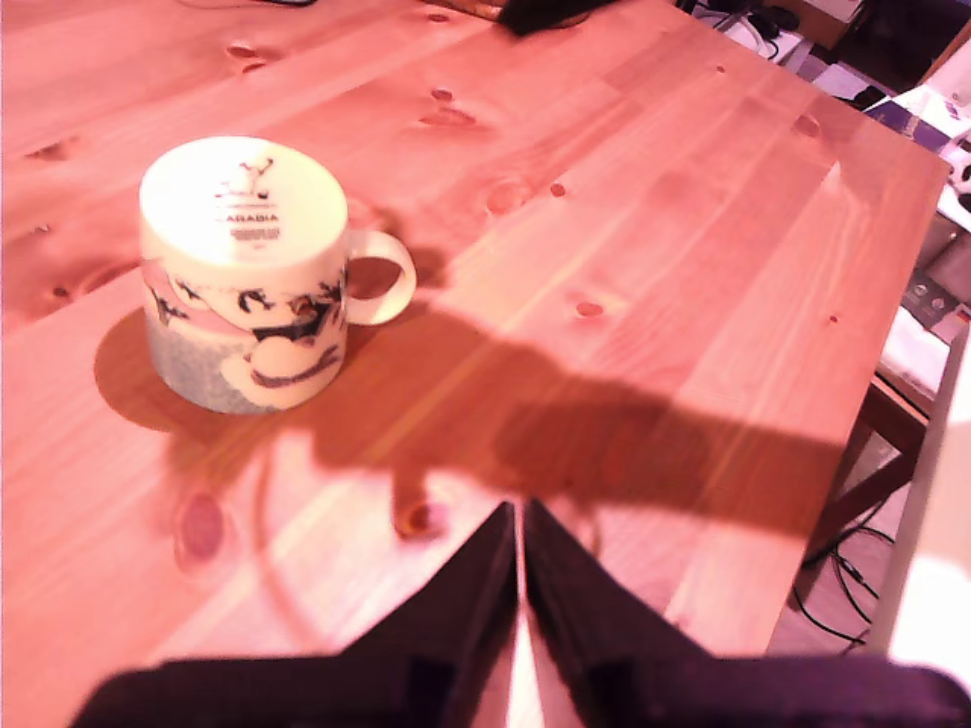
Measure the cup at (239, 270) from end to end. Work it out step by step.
Real size ≈ 10.6 cm
Edge pixels: (145, 176), (339, 370)
Apparent size = √((339 − 145)² + (370 − 176)²) = 274 px
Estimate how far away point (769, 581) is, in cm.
30.9
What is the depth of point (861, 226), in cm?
50.9
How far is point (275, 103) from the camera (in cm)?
42.1
